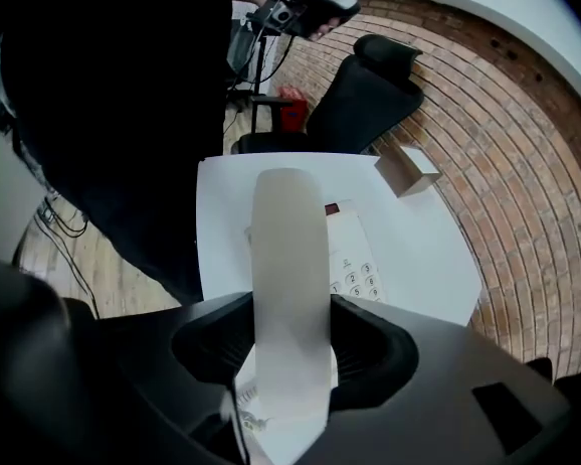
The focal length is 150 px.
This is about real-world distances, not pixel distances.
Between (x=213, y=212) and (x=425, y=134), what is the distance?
0.842 metres

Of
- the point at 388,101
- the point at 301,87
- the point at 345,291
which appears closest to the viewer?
the point at 345,291

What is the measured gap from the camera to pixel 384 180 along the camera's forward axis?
0.393 metres

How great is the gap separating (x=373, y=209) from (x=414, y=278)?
183 mm

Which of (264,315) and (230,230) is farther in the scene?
(230,230)

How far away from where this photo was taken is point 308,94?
3.493 ft

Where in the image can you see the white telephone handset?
(289,240)

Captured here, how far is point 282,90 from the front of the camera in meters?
1.092

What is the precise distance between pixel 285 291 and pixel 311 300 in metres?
0.016

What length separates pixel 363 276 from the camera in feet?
0.653

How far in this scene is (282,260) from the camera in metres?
0.094

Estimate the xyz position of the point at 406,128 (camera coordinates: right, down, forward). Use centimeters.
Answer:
(54.7, -48.0, 51.6)

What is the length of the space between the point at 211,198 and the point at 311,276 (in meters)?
0.236

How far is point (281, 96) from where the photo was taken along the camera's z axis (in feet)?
3.528

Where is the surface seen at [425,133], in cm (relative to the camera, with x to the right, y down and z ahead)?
(59.0, -42.1, 45.0)

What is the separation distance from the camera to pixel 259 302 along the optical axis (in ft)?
0.289

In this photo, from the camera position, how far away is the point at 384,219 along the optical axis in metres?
0.325

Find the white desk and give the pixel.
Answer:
(428,255)

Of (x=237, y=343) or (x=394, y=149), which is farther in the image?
(x=394, y=149)
